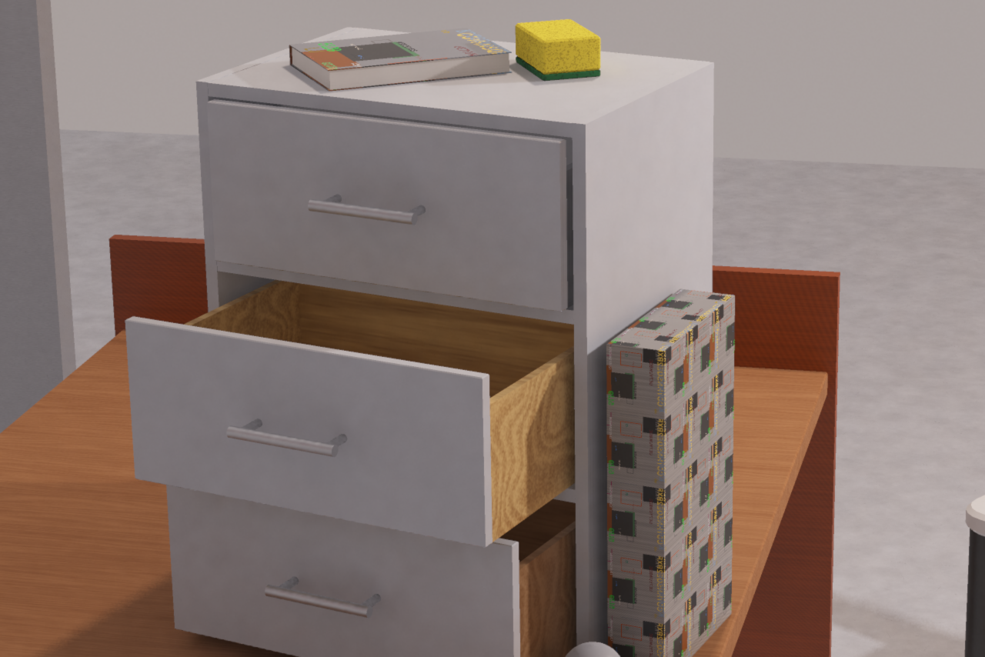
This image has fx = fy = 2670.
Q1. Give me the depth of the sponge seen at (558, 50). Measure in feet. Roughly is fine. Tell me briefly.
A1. In camera coordinates, the sponge seen at (558, 50) has a depth of 8ft.

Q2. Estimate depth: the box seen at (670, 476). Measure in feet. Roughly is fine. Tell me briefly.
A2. Along the camera's viewing axis, the box seen at (670, 476) is 8ft out.

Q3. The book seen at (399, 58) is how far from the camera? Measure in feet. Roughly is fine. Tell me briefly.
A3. Measured from the camera, the book seen at (399, 58) is 8ft away.

